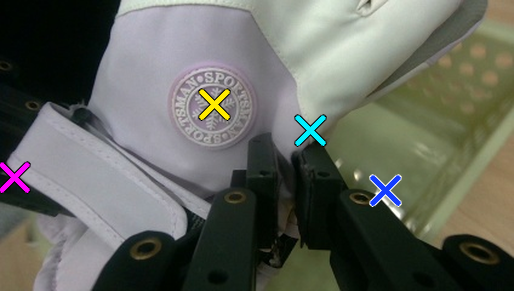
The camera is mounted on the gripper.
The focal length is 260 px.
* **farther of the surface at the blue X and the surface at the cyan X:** The surface at the blue X.
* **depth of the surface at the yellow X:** 9.1 cm.
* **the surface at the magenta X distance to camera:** 10.4 cm.
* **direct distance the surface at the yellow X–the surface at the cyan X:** 3.5 cm.
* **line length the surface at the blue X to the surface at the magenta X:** 22.7 cm.
